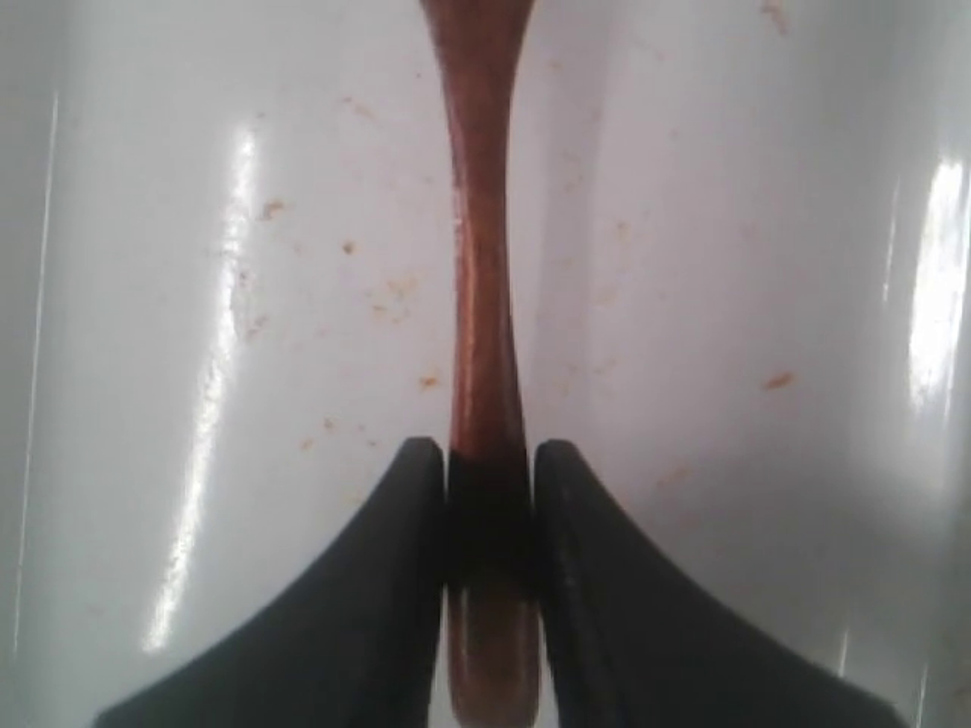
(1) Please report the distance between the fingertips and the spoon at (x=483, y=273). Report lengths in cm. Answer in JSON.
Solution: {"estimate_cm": 4.2}
